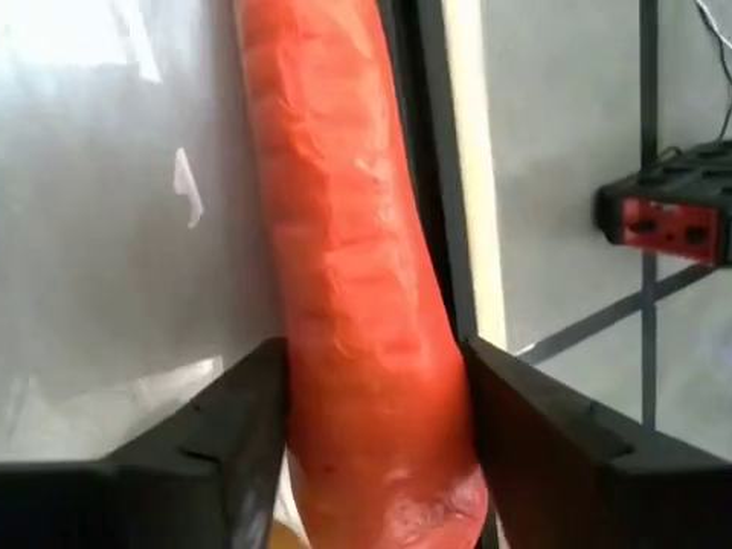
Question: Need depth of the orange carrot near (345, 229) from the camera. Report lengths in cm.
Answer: 9.3 centimetres

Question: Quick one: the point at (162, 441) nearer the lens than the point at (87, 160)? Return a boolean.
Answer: true

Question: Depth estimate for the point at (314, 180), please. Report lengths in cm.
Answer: 9.4 centimetres

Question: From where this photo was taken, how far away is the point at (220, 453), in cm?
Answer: 6.1 centimetres

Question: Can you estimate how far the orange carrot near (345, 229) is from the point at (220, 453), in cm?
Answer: 4.7 centimetres

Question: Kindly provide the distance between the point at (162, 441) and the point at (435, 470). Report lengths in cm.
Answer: 5.0 centimetres

